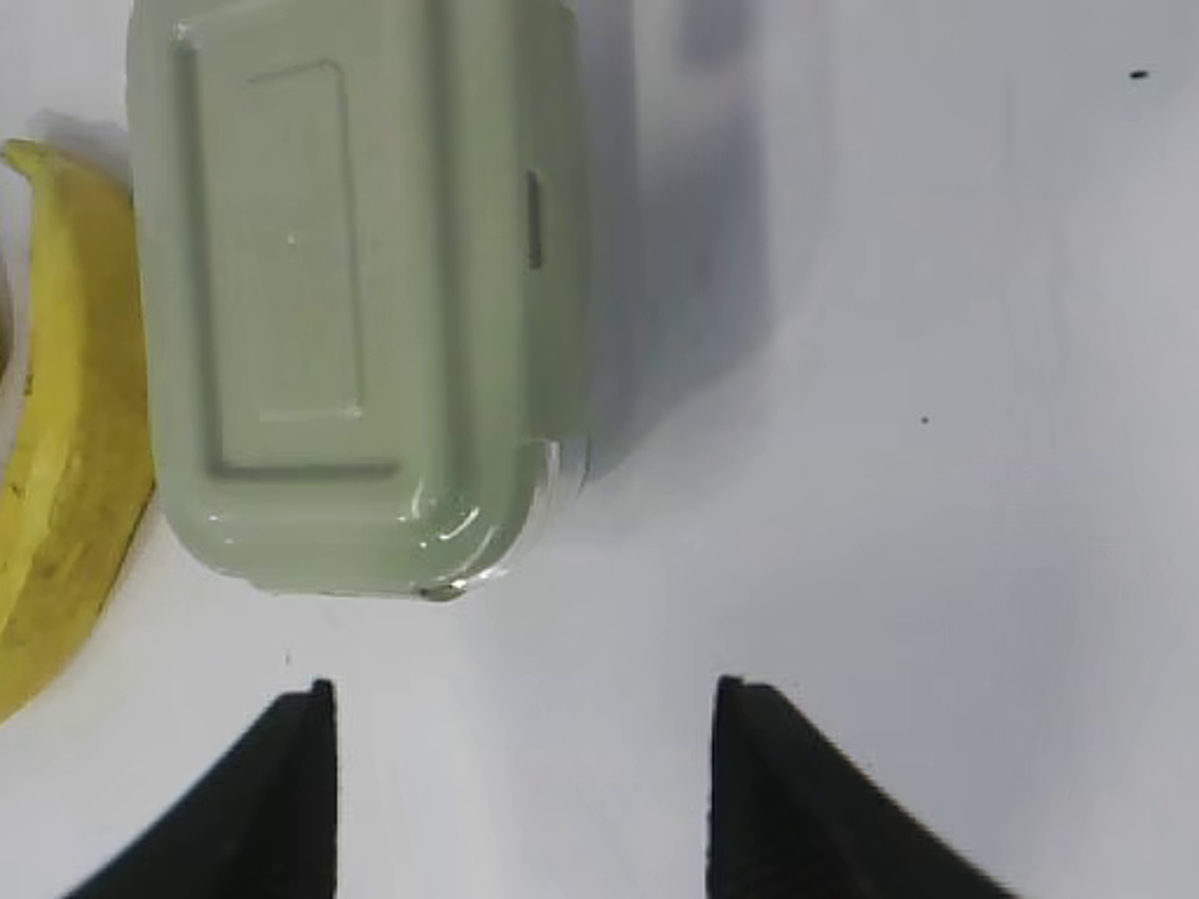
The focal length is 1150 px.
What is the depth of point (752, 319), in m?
0.251
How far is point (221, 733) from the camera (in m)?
0.346
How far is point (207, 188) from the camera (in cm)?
24.6
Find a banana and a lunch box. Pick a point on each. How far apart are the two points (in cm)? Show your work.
Banana: at (57, 457), depth ≈ 31.4 cm
Lunch box: at (354, 282), depth ≈ 22.9 cm
Gap in the image plane ≈ 9.8 cm
Depth gap = 31.4 − 22.9 = 8.5 cm
Straight-line distance = √(gap in the image plane² + depth gap²) = √(9.8² + 8.5²) = 13.0 cm
